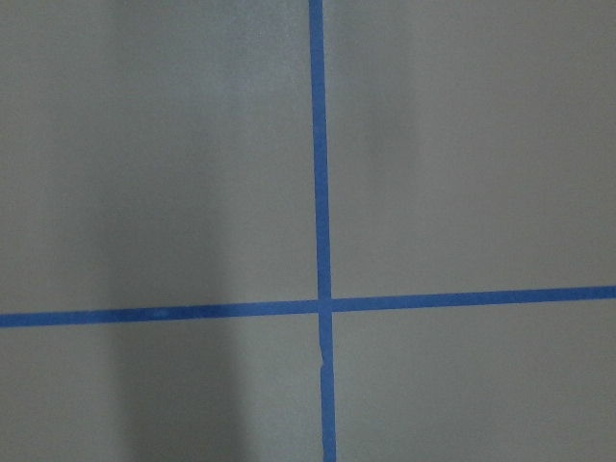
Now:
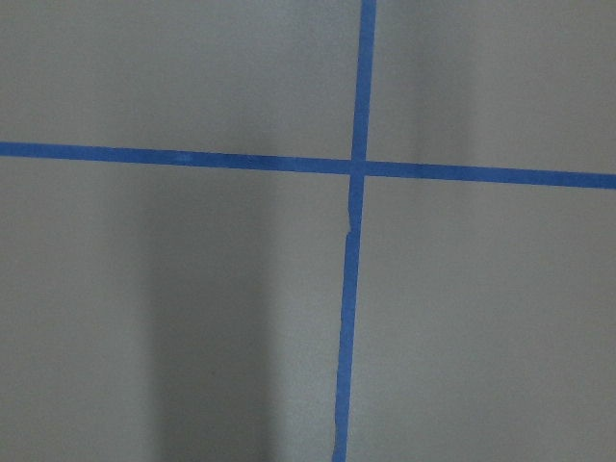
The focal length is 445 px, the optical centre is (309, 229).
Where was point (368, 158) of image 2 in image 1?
[333, 296]
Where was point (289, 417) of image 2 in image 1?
out of view
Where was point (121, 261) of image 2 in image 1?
[106, 417]
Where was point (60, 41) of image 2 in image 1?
[29, 215]
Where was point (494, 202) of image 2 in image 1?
[450, 324]
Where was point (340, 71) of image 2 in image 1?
[300, 220]
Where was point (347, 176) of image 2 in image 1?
[316, 314]
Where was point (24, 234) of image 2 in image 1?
[6, 402]
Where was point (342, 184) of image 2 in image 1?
[312, 322]
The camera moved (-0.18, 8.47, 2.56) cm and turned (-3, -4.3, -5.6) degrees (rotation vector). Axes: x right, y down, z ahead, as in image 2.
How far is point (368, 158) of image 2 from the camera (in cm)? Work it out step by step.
Match in image 1: (333, 296)
Lens distortion: small
With the camera's turn undone = (333, 296) rotated by (3, 4.3, 5.6) degrees = (361, 276)
Shift in y = 276 - 158 = 118 px
Pixels from centre = 276 - 229 = 47 px
Depth = (focal length × move down - pixels from centre × move ahead) / shift = (445 × 8.47 - 47 × 2.56) / 118 = (3769.15 - 120.32) / 118 = 3648.83 / 118 = 30.9 cm
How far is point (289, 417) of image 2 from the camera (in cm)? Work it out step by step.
Match in image 1: out of view, so can't triangulate
Depth by eye ≈ 32.3 cm
